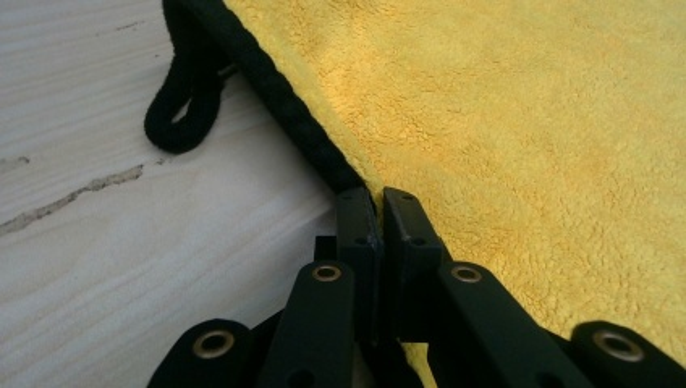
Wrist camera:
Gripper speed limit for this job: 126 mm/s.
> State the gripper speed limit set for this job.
126 mm/s
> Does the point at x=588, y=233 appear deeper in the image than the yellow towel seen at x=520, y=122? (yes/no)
no
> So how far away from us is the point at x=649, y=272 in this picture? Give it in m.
0.121 m
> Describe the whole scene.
A fuzzy yellow cloth with a black border and a black hanging loop lies on a light wooden surface that has a dark crack in it. A black two-jawed gripper with brass-coloured rings at its joints reaches in from the bottom and has its jaws at the cloth's edge.
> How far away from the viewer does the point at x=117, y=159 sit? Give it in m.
0.125 m
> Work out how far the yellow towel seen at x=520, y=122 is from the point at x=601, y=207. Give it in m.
0.048 m
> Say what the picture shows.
A black gripper is closed around the dark edge of a fuzzy yellow cloth lying on a pale wooden surface.
